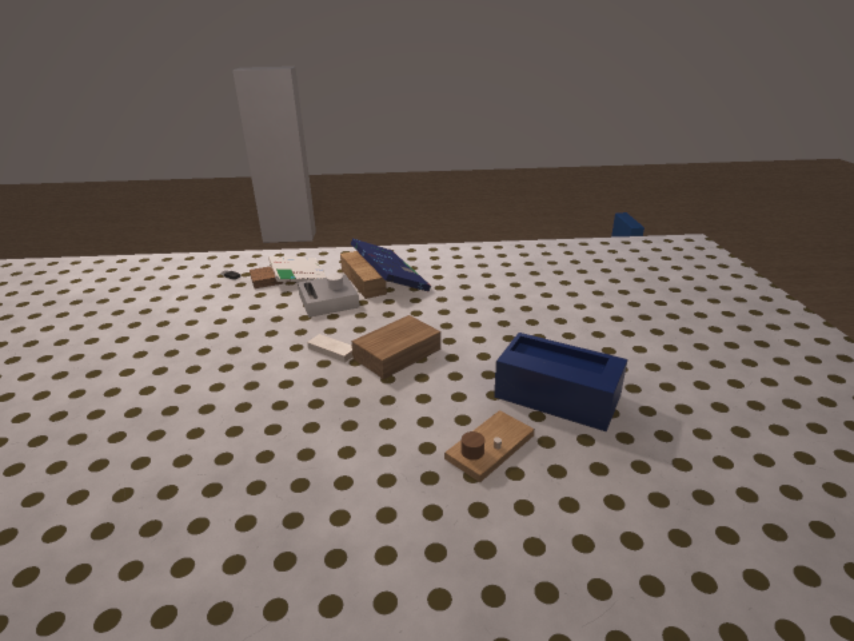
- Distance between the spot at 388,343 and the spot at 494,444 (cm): 20.3 cm
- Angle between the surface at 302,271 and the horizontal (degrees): 12°
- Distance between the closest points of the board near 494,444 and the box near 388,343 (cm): 14.2 cm
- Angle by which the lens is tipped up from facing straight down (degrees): 60°
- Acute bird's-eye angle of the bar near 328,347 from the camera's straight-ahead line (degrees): 57°
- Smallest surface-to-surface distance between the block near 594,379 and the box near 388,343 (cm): 10.1 cm
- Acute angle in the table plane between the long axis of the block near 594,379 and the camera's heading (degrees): 60°
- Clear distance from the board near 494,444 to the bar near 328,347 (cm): 20.9 cm
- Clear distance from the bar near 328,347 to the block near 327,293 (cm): 7.1 cm
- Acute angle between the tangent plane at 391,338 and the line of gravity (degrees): 90°
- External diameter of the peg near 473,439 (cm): 2.3 cm
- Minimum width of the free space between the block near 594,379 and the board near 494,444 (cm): 2.9 cm
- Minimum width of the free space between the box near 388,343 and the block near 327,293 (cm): 10.8 cm
